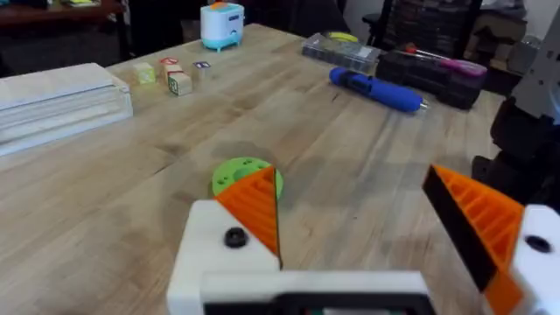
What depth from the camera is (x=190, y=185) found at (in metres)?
0.405

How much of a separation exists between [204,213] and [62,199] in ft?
0.980

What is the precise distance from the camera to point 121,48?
2636mm

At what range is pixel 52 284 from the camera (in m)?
0.282

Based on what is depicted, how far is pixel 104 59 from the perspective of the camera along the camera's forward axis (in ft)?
9.179

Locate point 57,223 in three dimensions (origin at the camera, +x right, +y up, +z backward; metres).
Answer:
(-0.231, -0.066, -0.334)

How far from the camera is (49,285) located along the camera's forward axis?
281 mm

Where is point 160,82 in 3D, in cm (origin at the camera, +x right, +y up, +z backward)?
(-22.9, 15.3, -62.4)

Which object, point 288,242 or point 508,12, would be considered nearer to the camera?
point 288,242

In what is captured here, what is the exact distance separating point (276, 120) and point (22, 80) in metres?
0.383

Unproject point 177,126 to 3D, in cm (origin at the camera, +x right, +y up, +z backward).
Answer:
(-16.0, 5.5, -50.8)

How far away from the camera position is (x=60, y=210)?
1.140ft

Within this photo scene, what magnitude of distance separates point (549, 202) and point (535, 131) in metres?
0.091

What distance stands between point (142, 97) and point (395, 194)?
0.454m

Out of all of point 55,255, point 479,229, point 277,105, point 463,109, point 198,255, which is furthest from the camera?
point 463,109

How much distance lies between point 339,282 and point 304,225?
276mm

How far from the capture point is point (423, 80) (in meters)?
0.731

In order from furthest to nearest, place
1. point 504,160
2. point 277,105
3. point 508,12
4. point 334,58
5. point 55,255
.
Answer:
point 508,12 → point 334,58 → point 277,105 → point 504,160 → point 55,255

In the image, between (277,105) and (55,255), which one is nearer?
(55,255)

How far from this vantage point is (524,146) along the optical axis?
1.225 feet

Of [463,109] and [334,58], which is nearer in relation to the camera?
[463,109]

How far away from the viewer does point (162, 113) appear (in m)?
0.533

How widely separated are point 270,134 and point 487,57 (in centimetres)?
170.6
